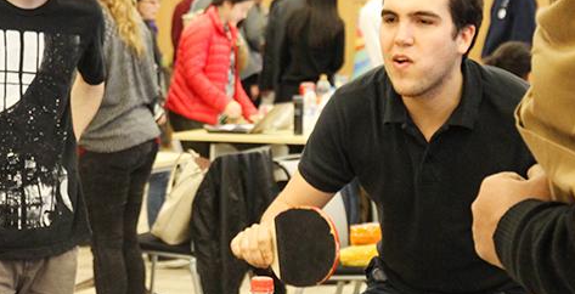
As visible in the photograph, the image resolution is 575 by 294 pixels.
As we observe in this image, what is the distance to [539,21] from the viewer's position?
141 centimetres

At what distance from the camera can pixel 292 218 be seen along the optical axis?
2.49m

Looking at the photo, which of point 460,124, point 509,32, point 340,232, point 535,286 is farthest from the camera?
point 509,32

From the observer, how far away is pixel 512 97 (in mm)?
3502

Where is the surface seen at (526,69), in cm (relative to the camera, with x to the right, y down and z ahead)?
(103, -33, 555)

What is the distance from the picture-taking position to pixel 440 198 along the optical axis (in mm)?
3415

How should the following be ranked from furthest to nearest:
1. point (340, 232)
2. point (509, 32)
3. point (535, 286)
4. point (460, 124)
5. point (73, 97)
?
point (509, 32) > point (340, 232) > point (73, 97) > point (460, 124) > point (535, 286)

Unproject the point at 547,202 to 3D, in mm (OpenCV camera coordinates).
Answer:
(294, 63, 1460)

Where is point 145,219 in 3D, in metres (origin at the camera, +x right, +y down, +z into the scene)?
(-0.92, 0.47, 8.18)

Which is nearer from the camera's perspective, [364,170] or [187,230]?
[364,170]

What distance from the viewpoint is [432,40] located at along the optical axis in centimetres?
349

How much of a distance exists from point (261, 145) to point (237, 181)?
6.05 feet

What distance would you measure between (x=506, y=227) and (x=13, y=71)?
7.48ft

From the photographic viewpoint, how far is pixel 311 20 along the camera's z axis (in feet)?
30.2

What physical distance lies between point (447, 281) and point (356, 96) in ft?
1.83

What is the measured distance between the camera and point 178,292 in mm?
7362

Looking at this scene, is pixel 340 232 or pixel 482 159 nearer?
pixel 482 159

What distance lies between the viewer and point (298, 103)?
7963 millimetres

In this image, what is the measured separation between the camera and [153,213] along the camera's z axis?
625 centimetres

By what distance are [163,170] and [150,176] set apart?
18 cm

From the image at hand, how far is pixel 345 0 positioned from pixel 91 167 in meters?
9.71

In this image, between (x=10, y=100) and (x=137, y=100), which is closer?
(x=10, y=100)

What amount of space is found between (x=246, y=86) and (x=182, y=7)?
1139 mm
